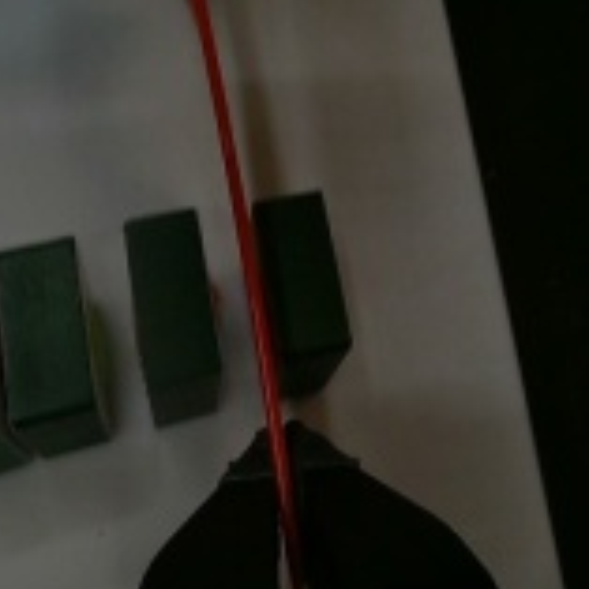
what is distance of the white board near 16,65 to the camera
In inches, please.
approx. 7.0 in
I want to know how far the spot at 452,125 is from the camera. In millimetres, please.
approx. 193 mm
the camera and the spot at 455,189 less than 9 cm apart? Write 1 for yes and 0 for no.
0
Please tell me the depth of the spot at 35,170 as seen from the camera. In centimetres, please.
approx. 16.9 cm
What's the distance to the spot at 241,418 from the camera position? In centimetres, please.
approx. 15.9 cm
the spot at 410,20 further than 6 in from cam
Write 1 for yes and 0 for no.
1
